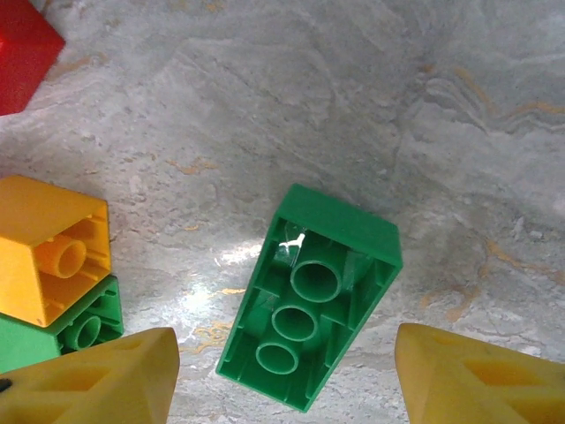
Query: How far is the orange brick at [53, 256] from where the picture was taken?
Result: The orange brick at [53, 256] is at a depth of 10.7 centimetres.
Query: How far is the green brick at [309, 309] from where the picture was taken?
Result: The green brick at [309, 309] is at a depth of 9.2 centimetres.
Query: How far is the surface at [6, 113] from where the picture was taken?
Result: The surface at [6, 113] is at a depth of 10.7 centimetres.
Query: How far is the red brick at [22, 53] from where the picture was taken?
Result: The red brick at [22, 53] is at a depth of 9.1 centimetres.
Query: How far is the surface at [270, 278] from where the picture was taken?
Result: The surface at [270, 278] is at a depth of 10.1 centimetres.
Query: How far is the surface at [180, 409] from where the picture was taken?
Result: The surface at [180, 409] is at a depth of 16.5 centimetres.
